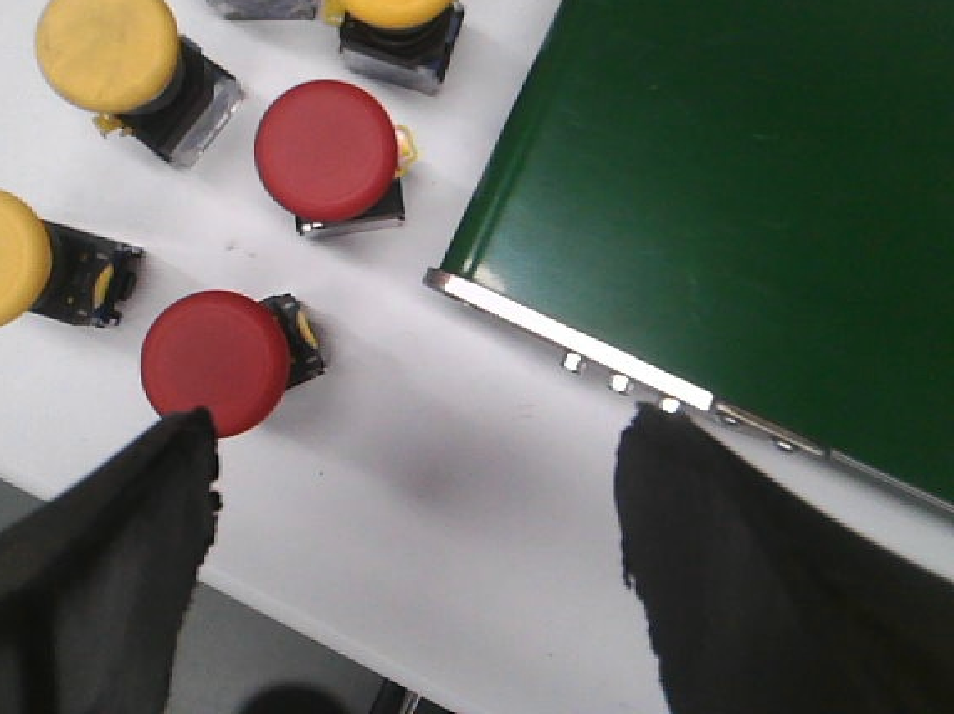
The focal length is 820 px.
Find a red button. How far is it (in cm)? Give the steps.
Pixel: (327, 158)
Endpoints: (255, 151), (397, 151)
Apparent span = 397 - 255 = 142 px
Actual span ≈ 3.8 cm
Depth = focal length · actual span / apparent span = 820 · 3.8 / 142 = 21.9 cm
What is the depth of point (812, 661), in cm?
7.2
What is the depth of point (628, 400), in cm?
28.4
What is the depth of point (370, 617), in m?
0.279
